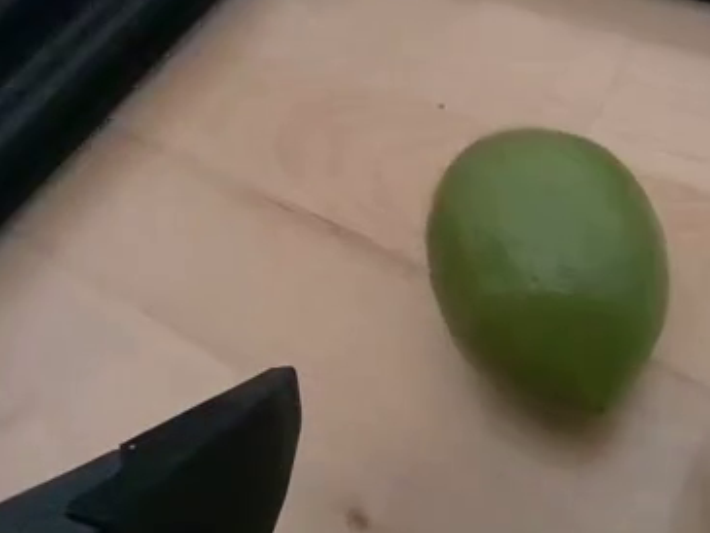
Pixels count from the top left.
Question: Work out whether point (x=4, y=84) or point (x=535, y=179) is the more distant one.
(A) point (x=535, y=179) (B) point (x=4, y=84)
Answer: (B)

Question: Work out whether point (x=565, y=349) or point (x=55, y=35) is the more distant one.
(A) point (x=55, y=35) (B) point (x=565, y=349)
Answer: (A)

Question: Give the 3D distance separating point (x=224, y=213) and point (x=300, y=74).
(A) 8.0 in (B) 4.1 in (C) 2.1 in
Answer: (C)

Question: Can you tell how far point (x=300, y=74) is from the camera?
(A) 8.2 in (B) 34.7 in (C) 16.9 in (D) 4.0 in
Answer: (A)

